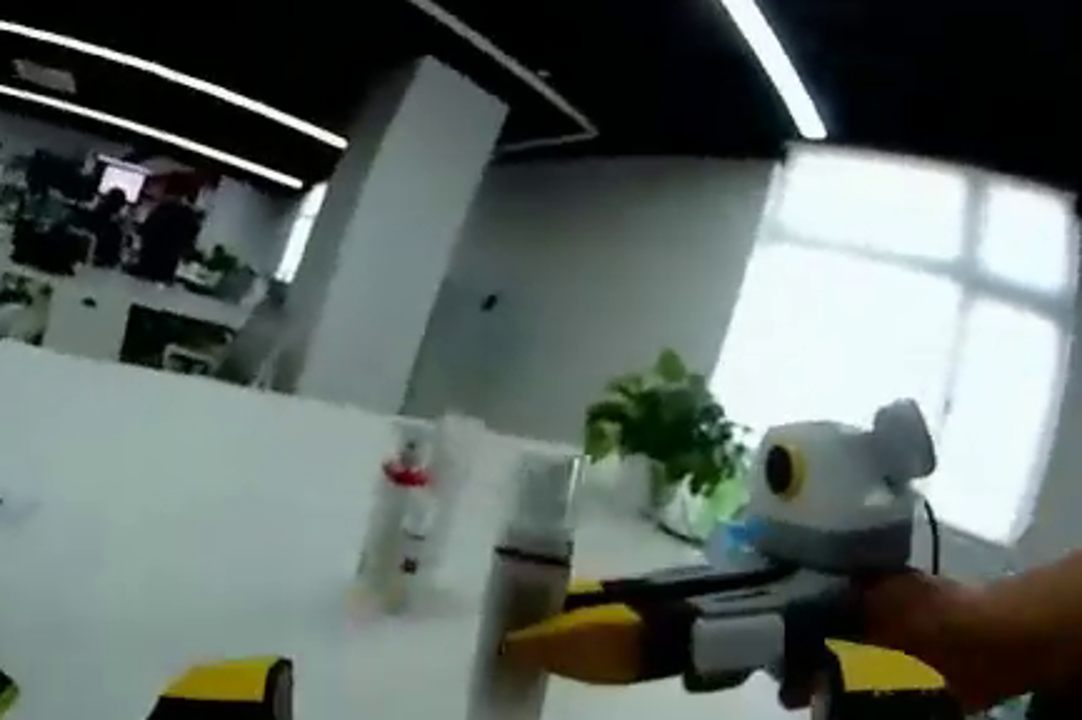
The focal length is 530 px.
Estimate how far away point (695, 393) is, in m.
1.19
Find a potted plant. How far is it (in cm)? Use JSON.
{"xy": [658, 416], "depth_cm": 115.7}
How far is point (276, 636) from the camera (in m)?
0.34
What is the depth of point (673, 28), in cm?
214.5
